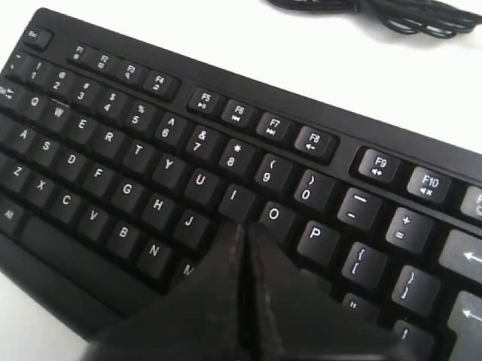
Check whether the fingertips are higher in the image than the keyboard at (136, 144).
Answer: No.
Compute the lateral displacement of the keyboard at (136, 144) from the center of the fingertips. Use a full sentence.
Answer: The side-to-side move that centers the gripper on the keyboard at (136, 144) is 0.053 meters to the left.
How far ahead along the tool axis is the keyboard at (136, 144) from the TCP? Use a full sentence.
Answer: To be level with the keyboard at (136, 144), the gripper must still advance 0.078 meters.
